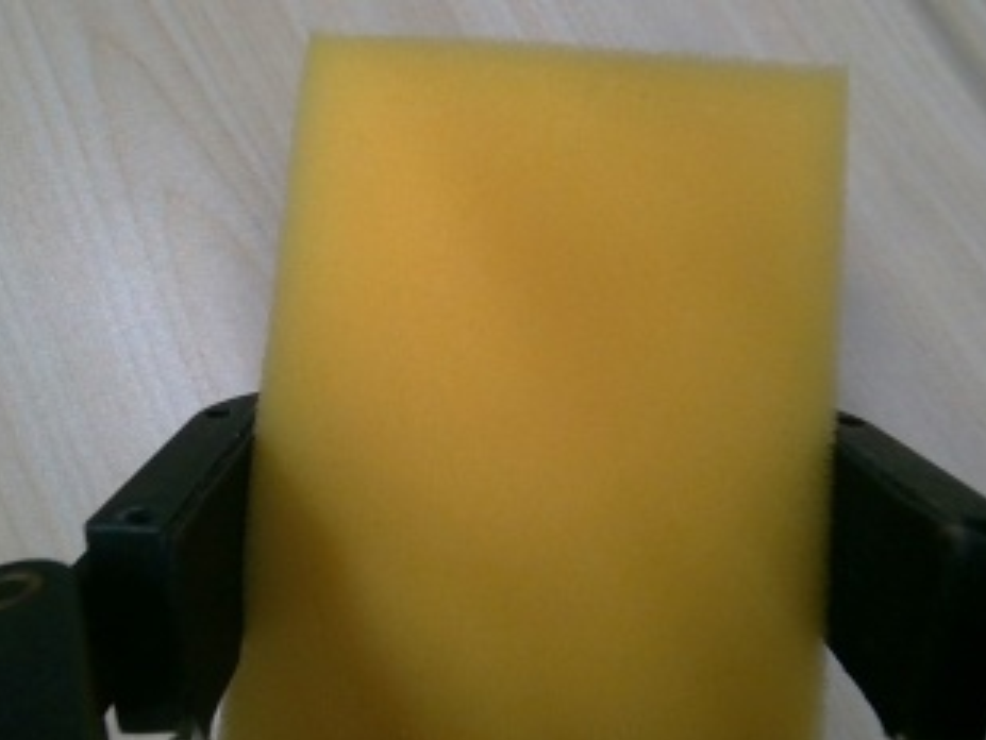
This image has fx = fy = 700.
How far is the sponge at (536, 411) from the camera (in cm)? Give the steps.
Actual span ~ 6.8 cm
Edge pixels: (263, 398), (830, 425)
Span in pixels = sqrt((830 - 263)**2 + (425 - 398)**2) = 568 px
Distance from the camera = focal length * actual span / span in pixels = 700 * 6.8 / 568 = 8.4 cm
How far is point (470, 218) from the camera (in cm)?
8.2
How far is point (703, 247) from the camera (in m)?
0.081
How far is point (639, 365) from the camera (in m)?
0.080
